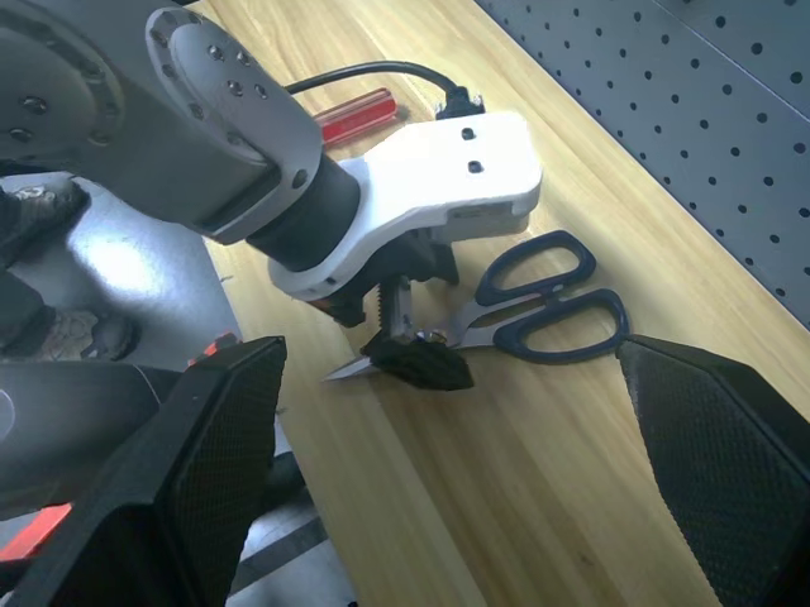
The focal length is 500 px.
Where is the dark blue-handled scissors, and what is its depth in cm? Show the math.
Pixel: (510, 334)
Edges: (485, 273), (573, 362)
Size in the image = sqrt((573 - 485)^2 + (362 - 273)^2) = 125 px
Actual size ≈ 7.5 cm
Distance = focal length * actual size / size in the image = 500 * 7.5 / 125 = 30.0 cm
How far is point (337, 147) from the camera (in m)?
0.375
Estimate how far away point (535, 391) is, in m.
0.285
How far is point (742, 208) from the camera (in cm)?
30.5
